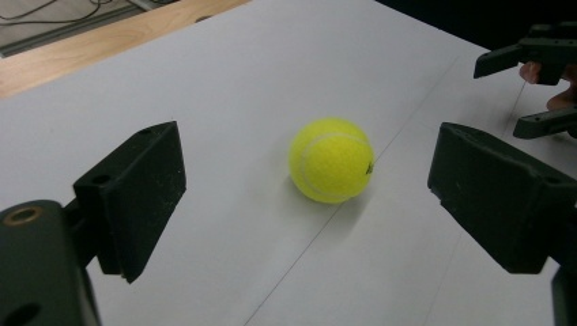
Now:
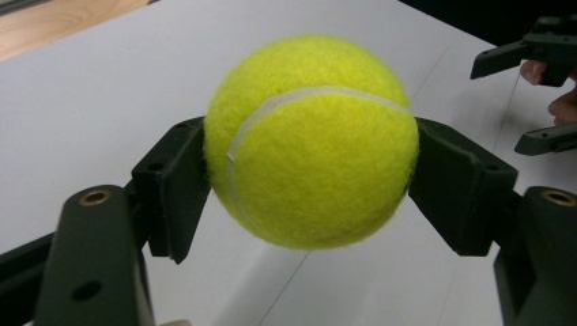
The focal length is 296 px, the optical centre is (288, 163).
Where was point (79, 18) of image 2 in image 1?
[142, 33]
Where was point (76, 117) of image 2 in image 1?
[147, 106]
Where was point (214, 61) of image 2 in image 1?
[253, 66]
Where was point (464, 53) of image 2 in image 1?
[473, 62]
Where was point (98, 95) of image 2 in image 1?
[162, 90]
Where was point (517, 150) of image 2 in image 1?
[516, 135]
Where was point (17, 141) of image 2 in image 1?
[104, 122]
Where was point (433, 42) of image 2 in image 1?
[444, 53]
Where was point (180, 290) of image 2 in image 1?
[231, 233]
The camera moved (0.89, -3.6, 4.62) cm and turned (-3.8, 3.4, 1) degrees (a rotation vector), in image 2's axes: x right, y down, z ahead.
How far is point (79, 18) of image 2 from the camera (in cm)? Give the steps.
Same point in image 1: (142, 33)
Lens distortion: small
Corrected for the turn = (142, 33) rotated by (3.8, -3.4, -1) degrees = (112, 7)
Shift in x = 112 - 79 = 33 px
Pixels from centre = 112 - 288 = -176 px
Depth = (focal length · move right - pixels from centre · move ahead) / shift = (296 · 0.89 - (-176) · 4.62) / 33 = (263.44 - (-813.12)) / 33 = 1076.56 / 33 = 32.6 cm
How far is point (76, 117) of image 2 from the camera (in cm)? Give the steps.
Same point in image 1: (147, 106)
Lens distortion: small
Corrected for the turn = (147, 106) rotated by (3.8, -3.4, -1) degrees = (121, 86)
Shift in x = 121 - 76 = 45 px
Pixels from centre = 121 - 288 = -167 px
Depth = (focal length · move right - pixels from centre · move ahead) / shift = (296 · 0.89 - (-167) · 4.62) / 45 = (263.44 - (-771.54)) / 45 = 1034.98 / 45 = 23.0 cm
